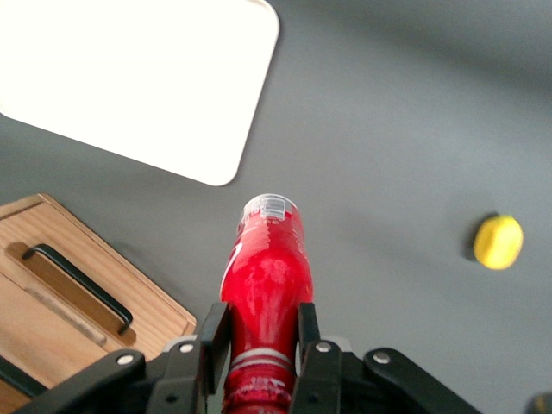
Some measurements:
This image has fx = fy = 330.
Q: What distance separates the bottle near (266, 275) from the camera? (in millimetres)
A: Along the camera's viewing axis, the bottle near (266, 275) is 141 millimetres out.
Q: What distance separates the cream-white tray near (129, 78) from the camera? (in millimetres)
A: Along the camera's viewing axis, the cream-white tray near (129, 78) is 471 millimetres out.
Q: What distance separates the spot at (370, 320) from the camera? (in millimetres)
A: Along the camera's viewing axis, the spot at (370, 320) is 591 millimetres out.
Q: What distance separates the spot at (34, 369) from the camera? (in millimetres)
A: Along the camera's viewing axis, the spot at (34, 369) is 354 millimetres out.
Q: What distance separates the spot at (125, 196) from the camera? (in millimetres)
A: Along the camera's viewing axis, the spot at (125, 196) is 528 millimetres out.
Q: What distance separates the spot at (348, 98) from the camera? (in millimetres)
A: Along the camera's viewing axis, the spot at (348, 98) is 473 millimetres out.
